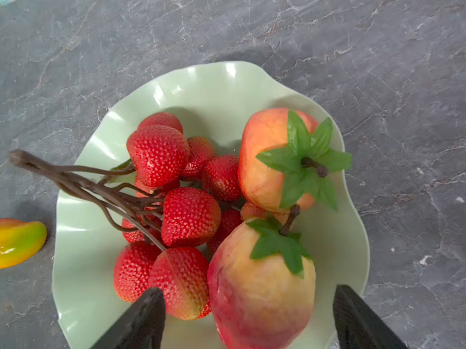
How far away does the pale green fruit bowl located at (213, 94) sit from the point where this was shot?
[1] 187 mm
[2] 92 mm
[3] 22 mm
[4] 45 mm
1
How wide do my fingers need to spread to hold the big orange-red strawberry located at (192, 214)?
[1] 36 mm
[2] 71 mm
1
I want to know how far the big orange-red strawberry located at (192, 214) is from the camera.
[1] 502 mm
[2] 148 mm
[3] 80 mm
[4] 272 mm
2
